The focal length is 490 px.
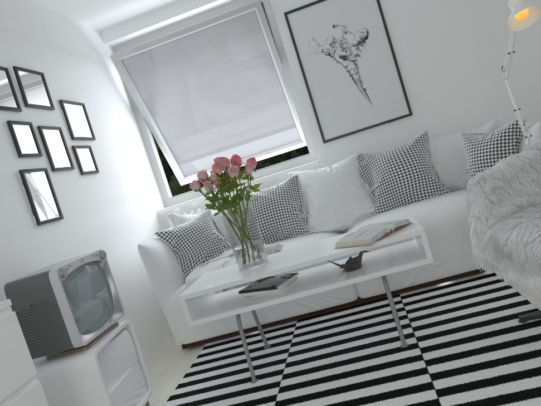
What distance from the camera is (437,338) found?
7.44ft

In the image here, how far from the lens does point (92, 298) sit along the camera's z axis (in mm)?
2230

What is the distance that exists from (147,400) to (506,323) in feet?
5.62

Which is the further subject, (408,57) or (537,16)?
(408,57)

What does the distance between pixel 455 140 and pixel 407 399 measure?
81.4 inches

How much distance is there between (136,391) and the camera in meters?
2.35

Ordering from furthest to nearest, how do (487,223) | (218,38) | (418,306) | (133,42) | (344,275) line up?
(133,42) > (218,38) > (418,306) > (344,275) > (487,223)

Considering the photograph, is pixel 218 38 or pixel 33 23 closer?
pixel 33 23

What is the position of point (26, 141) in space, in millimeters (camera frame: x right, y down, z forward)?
(-1343, -337, 2721)

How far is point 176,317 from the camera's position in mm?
3183

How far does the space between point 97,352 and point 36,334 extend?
0.27 meters

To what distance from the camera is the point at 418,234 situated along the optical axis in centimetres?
222

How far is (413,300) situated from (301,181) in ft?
4.07

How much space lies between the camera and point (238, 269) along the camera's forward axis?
8.61 feet

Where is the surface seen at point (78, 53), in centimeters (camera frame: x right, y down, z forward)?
(-142, -111, 365)

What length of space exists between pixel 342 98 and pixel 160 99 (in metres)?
1.56

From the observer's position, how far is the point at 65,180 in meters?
3.00

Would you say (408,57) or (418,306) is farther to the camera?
(408,57)

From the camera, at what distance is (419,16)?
148 inches

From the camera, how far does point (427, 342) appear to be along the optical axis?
226 cm

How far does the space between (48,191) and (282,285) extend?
56.4 inches

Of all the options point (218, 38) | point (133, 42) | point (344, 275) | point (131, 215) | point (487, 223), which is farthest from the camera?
point (133, 42)

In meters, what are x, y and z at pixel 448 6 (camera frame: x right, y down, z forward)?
(1.34, -1.48, 3.73)
